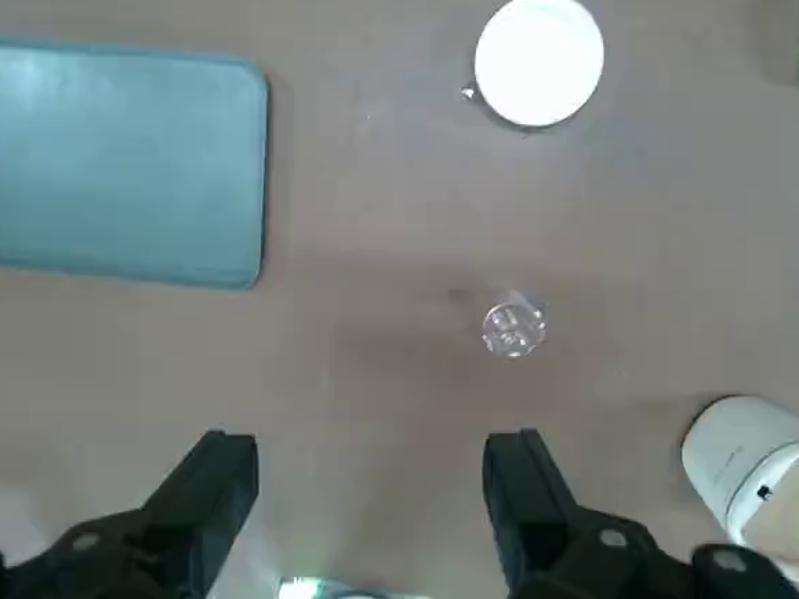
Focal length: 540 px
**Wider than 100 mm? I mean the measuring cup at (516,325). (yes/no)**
no

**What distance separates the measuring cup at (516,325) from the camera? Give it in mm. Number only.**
605

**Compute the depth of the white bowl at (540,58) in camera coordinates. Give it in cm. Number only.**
53.4

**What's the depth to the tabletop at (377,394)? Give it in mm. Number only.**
630

